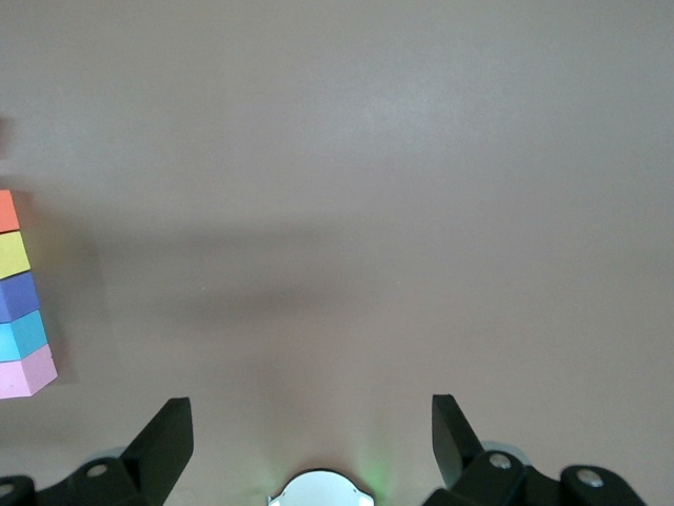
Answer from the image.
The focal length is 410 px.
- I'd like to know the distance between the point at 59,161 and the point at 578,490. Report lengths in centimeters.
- ~71.8cm
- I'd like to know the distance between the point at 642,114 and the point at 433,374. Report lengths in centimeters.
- ~50.2cm
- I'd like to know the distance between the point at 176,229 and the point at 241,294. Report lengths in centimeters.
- ~14.1cm
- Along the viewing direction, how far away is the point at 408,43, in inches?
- ~22.2in
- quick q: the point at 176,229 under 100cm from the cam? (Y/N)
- Y
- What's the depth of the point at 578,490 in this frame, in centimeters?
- ~9.2cm
